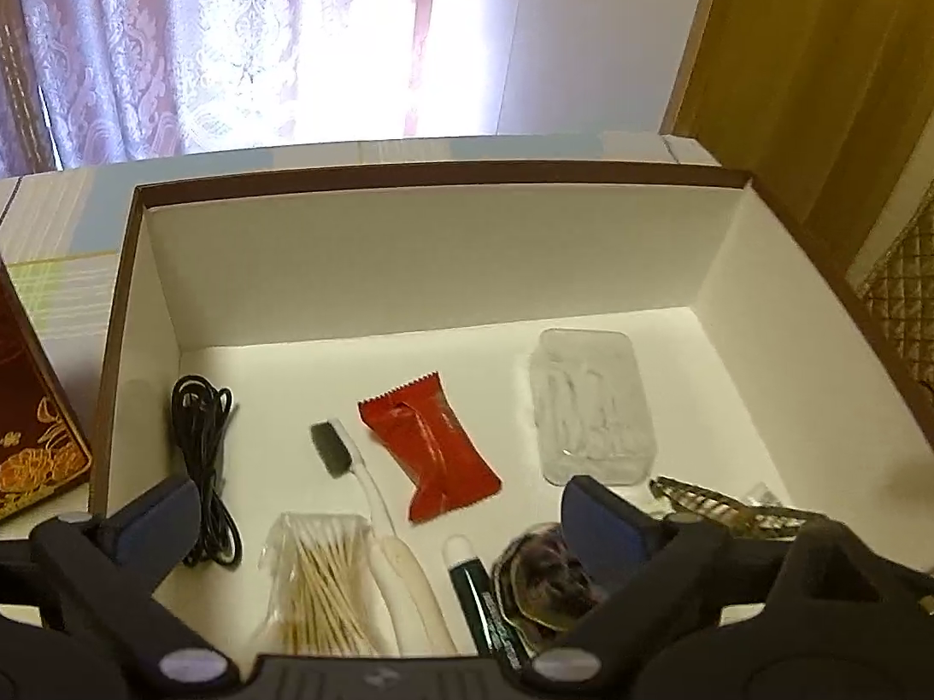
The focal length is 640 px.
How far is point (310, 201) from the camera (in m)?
0.30
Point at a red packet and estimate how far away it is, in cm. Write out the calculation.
Position in the image: (426, 457)
Edges: (401, 386), (459, 509)
Apparent span = √((459 - 401)² + (509 - 386)²) = 136 px
Real span ≈ 6.9 cm
Depth = focal length · real span / apparent span = 640 · 6.9 / 136 = 32.5 cm
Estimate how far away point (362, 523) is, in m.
0.28
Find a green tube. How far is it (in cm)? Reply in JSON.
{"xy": [486, 603], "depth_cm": 26.5}
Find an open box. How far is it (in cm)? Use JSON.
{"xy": [440, 177], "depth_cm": 30.6}
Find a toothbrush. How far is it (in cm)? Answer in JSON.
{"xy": [402, 590], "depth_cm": 26.9}
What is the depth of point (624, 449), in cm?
30.8
